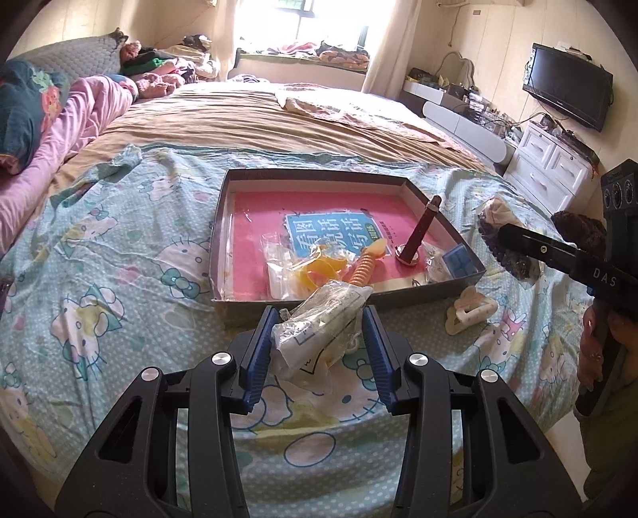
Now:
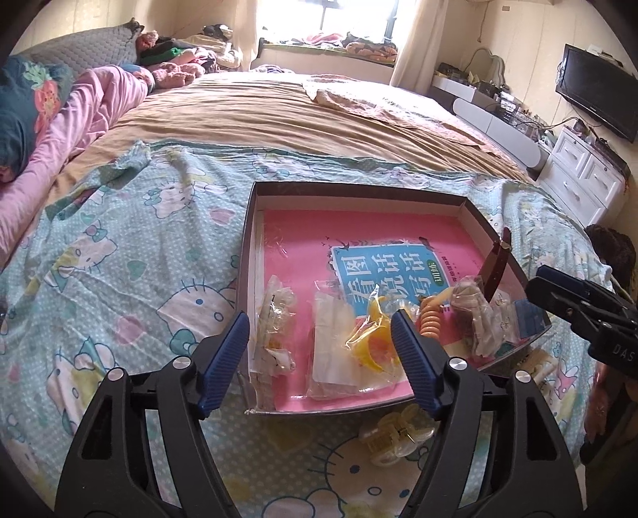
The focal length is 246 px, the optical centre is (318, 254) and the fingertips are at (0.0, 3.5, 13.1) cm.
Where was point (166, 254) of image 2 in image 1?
[159, 223]
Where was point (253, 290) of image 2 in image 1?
[224, 242]
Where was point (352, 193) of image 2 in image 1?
[306, 177]
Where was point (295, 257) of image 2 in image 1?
[257, 221]
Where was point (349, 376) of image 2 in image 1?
[296, 293]
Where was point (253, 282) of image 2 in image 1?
[224, 237]
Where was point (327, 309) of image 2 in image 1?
[276, 248]
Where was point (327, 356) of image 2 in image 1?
[276, 278]
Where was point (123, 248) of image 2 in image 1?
[123, 223]
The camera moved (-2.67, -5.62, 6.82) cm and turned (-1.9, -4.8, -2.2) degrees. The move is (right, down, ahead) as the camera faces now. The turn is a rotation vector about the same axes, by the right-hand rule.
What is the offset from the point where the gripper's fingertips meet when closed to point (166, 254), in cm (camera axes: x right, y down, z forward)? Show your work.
Match in image 1: (159, 223)
Lens distortion: too large to triangulate
Estimated depth ≈ 21.4 cm
Right of the camera ≈ -15.4 cm
Down from the camera ≈ 0.0 cm
Offset = (right, down, depth) - fingertips = (-15.4, 0.0, 21.4) - (0.0, 3.5, 13.1) = (-15.4, -3.5, 8.3) cm
Between the fingers? no
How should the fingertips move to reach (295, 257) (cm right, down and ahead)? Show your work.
Match in image 1: (257, 221)
Lens distortion: small
With the camera's turn undone = (257, 221) rotated by (1.9, 4.8, 2.2) degrees = (280, 211)
Parallax in y = 211 - 257 = -46 px
Pixels from centre = 211 - 254 = -43 px
Depth = (focal length * move down - pixels from centre * move ahead) / parallax = (246 * (-5.62) - (-43) * 6.82) / (-46) = (-1382.52 - (-293.26)) / (-46) = -1089.26 / (-46) = 23.7 cm
Right of the camera = (x - centre x) * depth / focal length = (295 - 318) * 23.7 / 246 = -2.2 cm
Down from the camera = (y - centre y) * depth / focal length = (257 - 254) * 23.7 / 246 = 0.3 cm
Offset = (right, down, depth) - fingertips = (-2.2, 0.3, 23.7) - (0.0, 3.5, 13.1) = (-2.2, -3.2, 10.6) cm
Between the fingers? no
